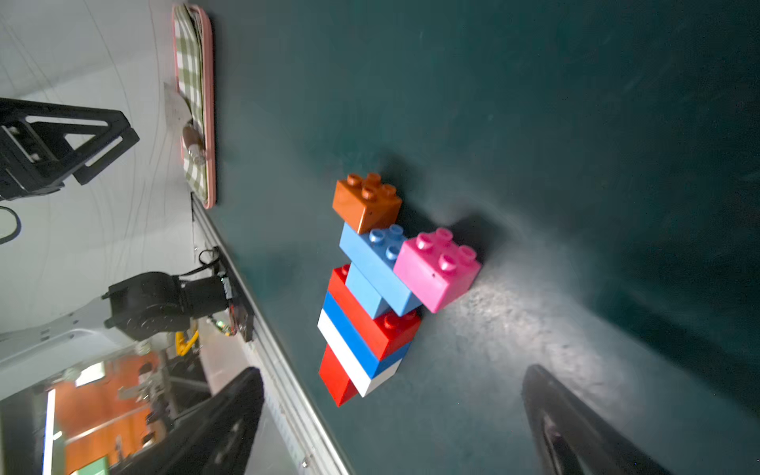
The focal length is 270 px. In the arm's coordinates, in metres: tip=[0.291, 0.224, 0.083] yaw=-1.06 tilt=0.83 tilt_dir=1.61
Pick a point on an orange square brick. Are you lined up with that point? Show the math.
Orange square brick: at (365, 202)
Going straight down, the gripper lands at: (479, 319)
Error right in the picture: about -0.061 m
Error up in the picture: about 0.061 m
Picture right, in the arm's axes = (cos(yaw), sin(yaw)) = (cos(-1.06), sin(-1.06)) = (0.489, -0.872)
Picture up, in the arm's axes = (-sin(yaw), cos(yaw)) = (0.872, 0.489)
Move = error right * picture right + error up * picture up = -0.061 * (0.489, -0.872) + 0.061 * (0.872, 0.489) = (0.023, 0.083) m
Target = tip + move = (0.291, 0.224) + (0.023, 0.083) = (0.314, 0.307) m
Length of the move = sqrt(0.023^2 + 0.083^2) = 0.086 m
Lined up (within 0.02 m)? 0.086 >= 0.02, so no
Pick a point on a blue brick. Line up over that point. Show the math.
Blue brick: at (370, 249)
Going straight down, the gripper lands at: (479, 319)
Error right in the picture: about -0.056 m
Error up in the picture: about 0.034 m
Picture right, in the arm's axes = (cos(yaw), sin(yaw)) = (cos(-1.06), sin(-1.06)) = (0.489, -0.872)
Picture up, in the arm's axes = (-sin(yaw), cos(yaw)) = (0.872, 0.489)
Move = error right * picture right + error up * picture up = -0.056 * (0.489, -0.872) + 0.034 * (0.872, 0.489) = (0.002, 0.065) m
Target = tip + move = (0.291, 0.224) + (0.002, 0.065) = (0.293, 0.289) m
Length of the move = sqrt(0.002^2 + 0.065^2) = 0.065 m
Lined up before the move (within 0.02 m)? 0.065 >= 0.02, so no
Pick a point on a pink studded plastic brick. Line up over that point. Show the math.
Pink studded plastic brick: at (436, 268)
Going straight down, the gripper lands at: (479, 319)
Error right in the picture: about -0.009 m
Error up in the picture: about 0.031 m
Picture right, in the arm's axes = (cos(yaw), sin(yaw)) = (cos(-1.06), sin(-1.06)) = (0.489, -0.872)
Picture up, in the arm's axes = (-sin(yaw), cos(yaw)) = (0.872, 0.489)
Move = error right * picture right + error up * picture up = -0.009 * (0.489, -0.872) + 0.031 * (0.872, 0.489) = (0.023, 0.023) m
Target = tip + move = (0.291, 0.224) + (0.023, 0.023) = (0.314, 0.247) m
Length of the move = sqrt(0.023^2 + 0.023^2) = 0.033 m
Lined up before the move (within 0.02 m)? 0.033 >= 0.02, so no
